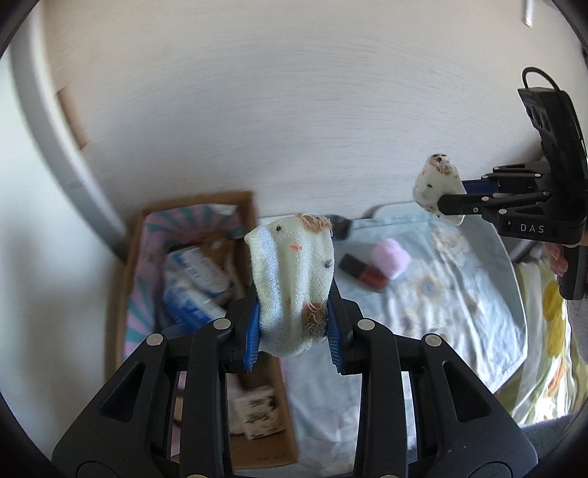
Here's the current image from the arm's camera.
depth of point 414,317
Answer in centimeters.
29.4cm, roughly.

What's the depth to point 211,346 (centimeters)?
Approximately 6.6cm.

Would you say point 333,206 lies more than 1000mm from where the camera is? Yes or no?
No

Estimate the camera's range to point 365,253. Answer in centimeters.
I'd say 36.5cm.

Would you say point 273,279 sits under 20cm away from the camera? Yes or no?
Yes

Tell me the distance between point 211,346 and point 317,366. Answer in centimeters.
The distance is about 24.2cm.

